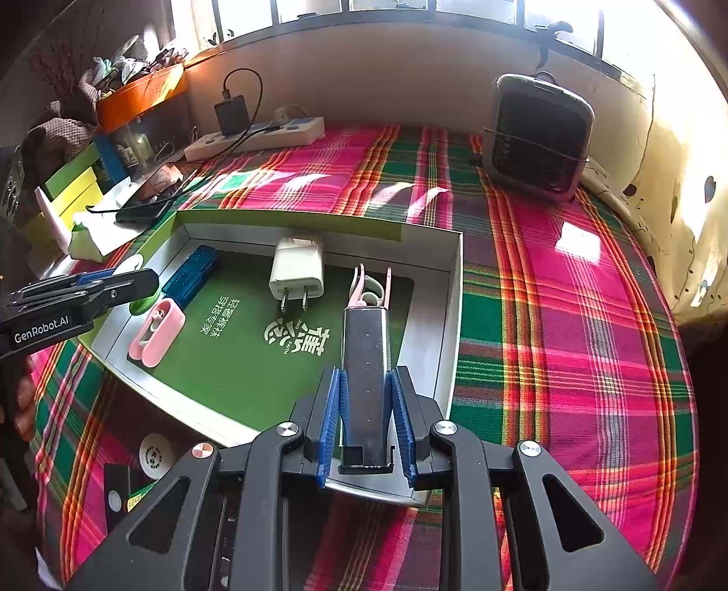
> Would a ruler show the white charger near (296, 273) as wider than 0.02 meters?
yes
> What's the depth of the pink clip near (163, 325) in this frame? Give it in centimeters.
Depth: 14.9 centimeters.
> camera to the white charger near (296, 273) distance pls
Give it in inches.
The white charger near (296, 273) sits about 6.5 inches away.
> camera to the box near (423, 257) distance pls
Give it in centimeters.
18.1 centimeters, roughly.
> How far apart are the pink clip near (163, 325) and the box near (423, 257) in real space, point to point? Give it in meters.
My estimate is 0.179 meters.
